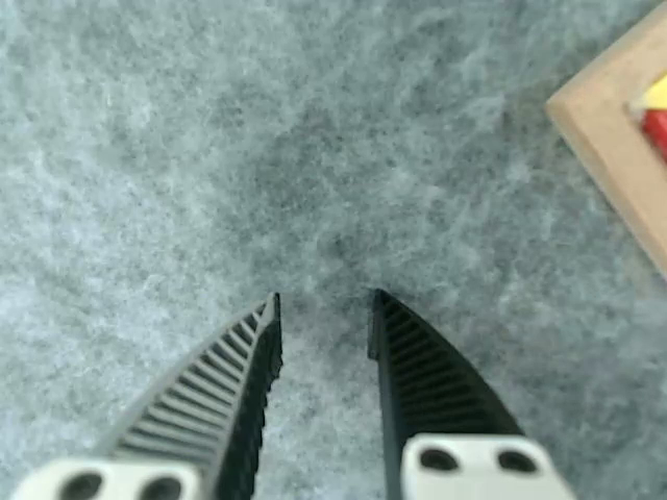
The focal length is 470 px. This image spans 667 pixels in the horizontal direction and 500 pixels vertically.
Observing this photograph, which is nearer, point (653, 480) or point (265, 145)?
point (265, 145)

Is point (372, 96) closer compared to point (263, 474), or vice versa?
point (372, 96)

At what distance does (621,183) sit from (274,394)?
10.0cm

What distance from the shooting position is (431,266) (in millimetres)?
119

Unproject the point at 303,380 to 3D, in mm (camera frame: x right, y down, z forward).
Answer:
(-8, 36, 129)

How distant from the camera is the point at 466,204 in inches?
4.49

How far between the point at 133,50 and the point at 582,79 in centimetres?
9.7

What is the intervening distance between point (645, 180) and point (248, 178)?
89 millimetres

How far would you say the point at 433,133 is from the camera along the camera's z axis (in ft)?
0.359

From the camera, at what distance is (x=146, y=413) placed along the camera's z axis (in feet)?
0.280

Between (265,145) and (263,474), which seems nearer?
(265,145)

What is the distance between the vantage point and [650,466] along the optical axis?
13.7 cm

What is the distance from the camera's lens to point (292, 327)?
0.124 metres

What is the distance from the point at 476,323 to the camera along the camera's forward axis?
0.404 ft

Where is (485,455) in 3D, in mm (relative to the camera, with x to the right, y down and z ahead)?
(22, 30, 69)

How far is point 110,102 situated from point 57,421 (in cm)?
9.0

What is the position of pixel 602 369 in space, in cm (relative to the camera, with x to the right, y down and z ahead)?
(7.3, 3.2, 12.8)

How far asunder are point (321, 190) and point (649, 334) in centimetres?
9.5

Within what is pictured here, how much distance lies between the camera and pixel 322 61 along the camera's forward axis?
0.105m

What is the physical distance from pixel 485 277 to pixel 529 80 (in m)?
0.047

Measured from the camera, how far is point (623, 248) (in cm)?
11.8
